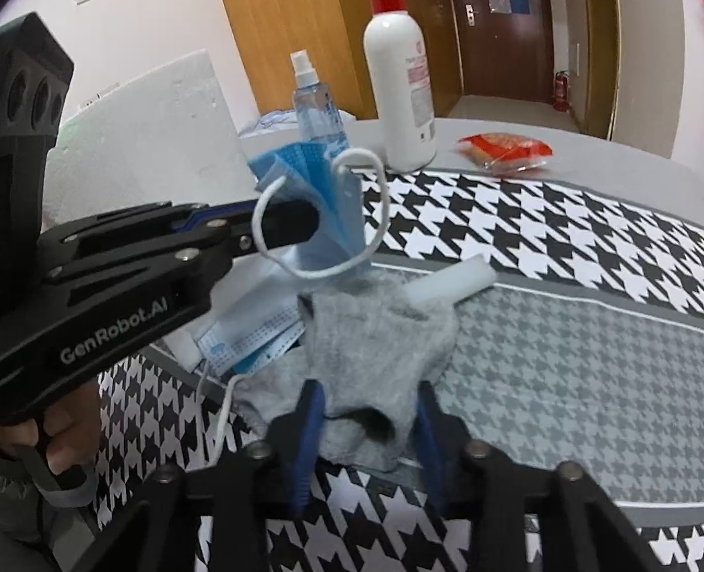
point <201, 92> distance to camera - 19 cm
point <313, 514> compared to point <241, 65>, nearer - point <313, 514>
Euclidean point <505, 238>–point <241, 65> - 164 cm
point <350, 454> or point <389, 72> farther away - point <389, 72>
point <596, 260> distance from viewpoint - 16 cm
